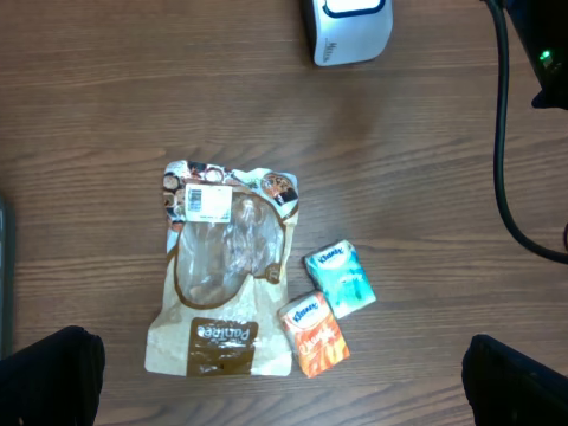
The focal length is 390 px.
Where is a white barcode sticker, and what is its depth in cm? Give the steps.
Location: (207, 197)
Opposite edges: (185, 202), (231, 205)
Size in the image = √((231 - 185)² + (205 - 202)²) = 46 px
Physical size ≈ 4.9 cm
Distance from the camera = focal length × physical size / size in the image = 390 × 4.9 / 46 = 41.5 cm
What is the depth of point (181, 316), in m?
0.396
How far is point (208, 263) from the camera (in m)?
0.415
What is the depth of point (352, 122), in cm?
47.0
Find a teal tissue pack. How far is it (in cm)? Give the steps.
Location: (334, 266)
Opposite edges: (326, 248), (354, 311)
Size in the image = √((354 - 326)² + (311 - 248)²) = 69 px
Physical size ≈ 7.3 cm
Distance from the camera = focal length × physical size / size in the image = 390 × 7.3 / 69 = 41.3 cm
